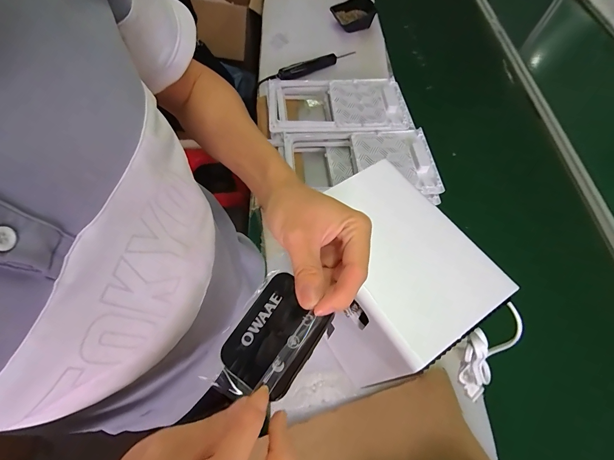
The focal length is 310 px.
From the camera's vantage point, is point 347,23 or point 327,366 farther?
point 347,23

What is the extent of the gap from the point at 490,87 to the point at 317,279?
144.5 cm

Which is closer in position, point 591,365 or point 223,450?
point 223,450

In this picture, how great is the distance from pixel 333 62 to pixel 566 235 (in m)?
0.831

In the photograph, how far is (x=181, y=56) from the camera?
31.1 cm

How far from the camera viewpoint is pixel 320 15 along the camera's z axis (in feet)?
3.817

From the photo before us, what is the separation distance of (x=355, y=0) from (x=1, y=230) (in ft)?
4.399

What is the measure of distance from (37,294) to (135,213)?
0.237ft

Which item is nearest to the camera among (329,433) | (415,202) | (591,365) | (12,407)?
(12,407)

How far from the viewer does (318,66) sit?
101.4 centimetres

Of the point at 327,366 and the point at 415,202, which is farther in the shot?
the point at 327,366

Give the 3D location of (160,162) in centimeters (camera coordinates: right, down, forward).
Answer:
(-11.0, -5.1, 23.5)

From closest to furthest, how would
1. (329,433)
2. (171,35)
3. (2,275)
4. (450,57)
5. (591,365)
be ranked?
(2,275)
(171,35)
(329,433)
(591,365)
(450,57)

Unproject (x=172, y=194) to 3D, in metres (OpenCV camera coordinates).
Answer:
(-0.108, -0.029, 0.251)

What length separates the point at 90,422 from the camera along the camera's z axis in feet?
1.026

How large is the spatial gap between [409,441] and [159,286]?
20.22 inches

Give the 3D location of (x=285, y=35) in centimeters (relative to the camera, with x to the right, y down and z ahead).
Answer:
(-8.0, -73.2, 117.5)

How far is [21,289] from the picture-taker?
0.530 feet

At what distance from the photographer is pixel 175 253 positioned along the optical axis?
0.259m

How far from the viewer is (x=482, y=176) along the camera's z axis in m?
1.036

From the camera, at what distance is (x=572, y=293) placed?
77.6 cm

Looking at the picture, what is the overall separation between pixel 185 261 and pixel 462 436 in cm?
54.8

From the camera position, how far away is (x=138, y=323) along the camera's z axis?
230mm
